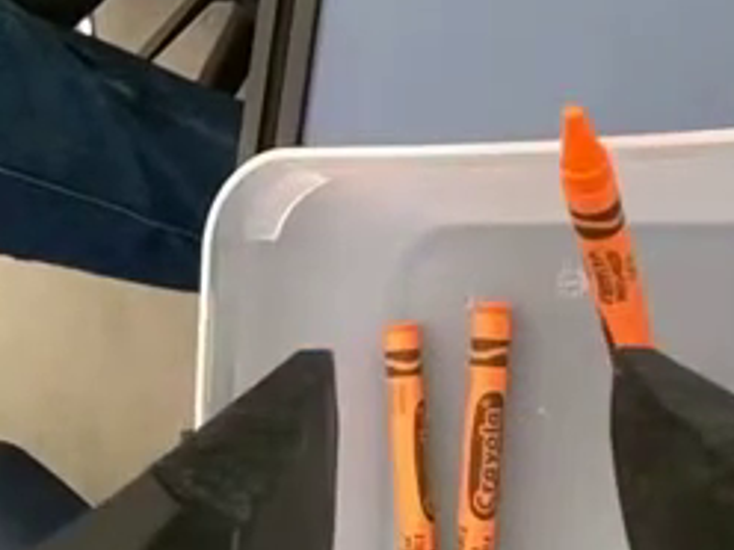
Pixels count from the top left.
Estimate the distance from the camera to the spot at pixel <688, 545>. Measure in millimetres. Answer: About 83 mm.
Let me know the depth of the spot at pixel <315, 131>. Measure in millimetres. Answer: About 260 mm.
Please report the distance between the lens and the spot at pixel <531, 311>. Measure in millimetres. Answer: About 221 mm.
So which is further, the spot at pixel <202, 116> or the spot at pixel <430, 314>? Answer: The spot at pixel <202, 116>.
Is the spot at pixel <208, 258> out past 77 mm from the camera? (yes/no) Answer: Yes.
